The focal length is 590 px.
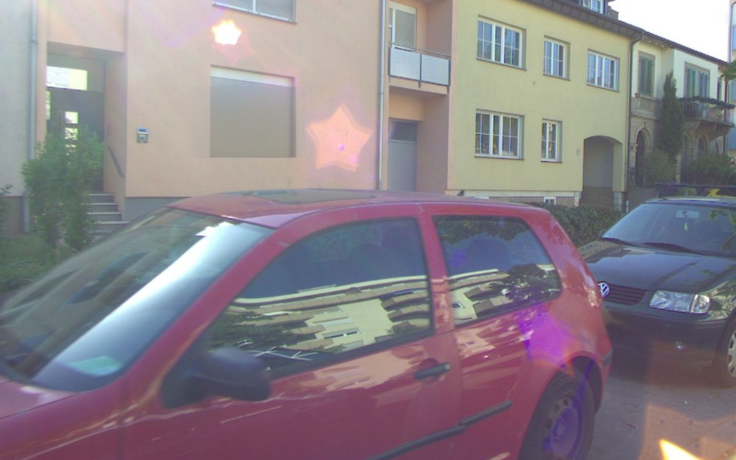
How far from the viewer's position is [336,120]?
15.5 meters

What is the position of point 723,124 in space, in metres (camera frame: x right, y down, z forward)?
(17.92, -5.10, 28.53)

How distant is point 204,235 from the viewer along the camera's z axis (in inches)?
85.2

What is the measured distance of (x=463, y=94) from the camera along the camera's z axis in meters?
18.4

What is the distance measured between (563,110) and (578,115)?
999mm

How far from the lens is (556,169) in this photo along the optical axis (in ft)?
71.1

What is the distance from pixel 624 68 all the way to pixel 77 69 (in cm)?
2090

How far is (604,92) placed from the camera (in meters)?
23.5

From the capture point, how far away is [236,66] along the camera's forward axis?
13.7 meters

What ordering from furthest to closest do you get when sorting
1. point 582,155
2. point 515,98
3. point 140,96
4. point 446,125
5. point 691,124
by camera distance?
point 691,124 > point 582,155 > point 515,98 > point 446,125 > point 140,96

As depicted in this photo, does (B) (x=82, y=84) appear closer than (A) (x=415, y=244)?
No

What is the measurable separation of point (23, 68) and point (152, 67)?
2.35 metres

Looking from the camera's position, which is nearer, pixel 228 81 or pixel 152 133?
pixel 152 133

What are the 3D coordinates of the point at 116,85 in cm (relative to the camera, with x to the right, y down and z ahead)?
(-546, -304, 1282)

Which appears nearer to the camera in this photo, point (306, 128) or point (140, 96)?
point (140, 96)

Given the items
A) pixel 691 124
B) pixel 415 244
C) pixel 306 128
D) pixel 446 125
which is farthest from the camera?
pixel 691 124

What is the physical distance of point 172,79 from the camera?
12786 mm

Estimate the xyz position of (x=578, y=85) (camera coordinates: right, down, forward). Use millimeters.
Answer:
(8224, -5426, 22258)

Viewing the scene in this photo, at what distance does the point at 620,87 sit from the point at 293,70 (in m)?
15.9

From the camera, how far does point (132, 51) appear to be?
40.2ft

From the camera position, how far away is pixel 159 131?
1273cm

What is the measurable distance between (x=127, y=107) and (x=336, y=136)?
5.27m

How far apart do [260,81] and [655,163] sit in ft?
58.0
